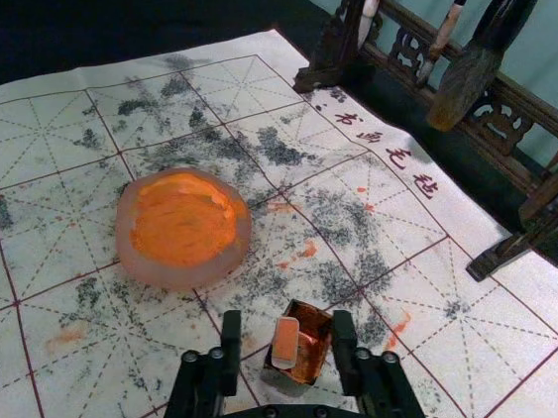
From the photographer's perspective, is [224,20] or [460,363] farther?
[224,20]

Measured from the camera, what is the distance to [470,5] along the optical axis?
0.391 metres

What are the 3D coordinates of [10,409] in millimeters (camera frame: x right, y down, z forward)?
(-138, 103, 197)

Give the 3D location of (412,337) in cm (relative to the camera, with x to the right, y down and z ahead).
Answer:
(8.6, 8.3, 25.4)

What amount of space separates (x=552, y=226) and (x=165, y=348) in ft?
0.905

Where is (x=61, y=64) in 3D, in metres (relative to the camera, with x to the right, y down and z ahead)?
(-0.223, -0.149, 0.390)

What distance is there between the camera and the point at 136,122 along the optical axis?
0.351m

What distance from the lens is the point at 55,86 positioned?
0.367 meters

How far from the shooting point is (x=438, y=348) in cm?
25.1

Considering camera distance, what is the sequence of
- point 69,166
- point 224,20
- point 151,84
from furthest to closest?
point 224,20, point 151,84, point 69,166

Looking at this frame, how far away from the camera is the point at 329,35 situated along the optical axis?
0.381 metres

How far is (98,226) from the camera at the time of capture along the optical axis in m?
0.275

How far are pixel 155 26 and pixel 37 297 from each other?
1.188 ft

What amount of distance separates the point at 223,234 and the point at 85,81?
0.239m

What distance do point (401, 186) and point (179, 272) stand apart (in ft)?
0.650

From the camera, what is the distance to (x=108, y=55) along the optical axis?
0.413 meters

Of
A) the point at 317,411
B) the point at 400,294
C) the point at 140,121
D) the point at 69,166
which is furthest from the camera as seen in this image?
the point at 140,121

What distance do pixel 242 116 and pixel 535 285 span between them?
0.927 feet

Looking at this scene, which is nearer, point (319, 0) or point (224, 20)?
point (224, 20)

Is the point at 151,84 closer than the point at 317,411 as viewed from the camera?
No

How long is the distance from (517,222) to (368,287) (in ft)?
0.520

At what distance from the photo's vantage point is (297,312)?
8.45 inches

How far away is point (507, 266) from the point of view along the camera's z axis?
0.301 m
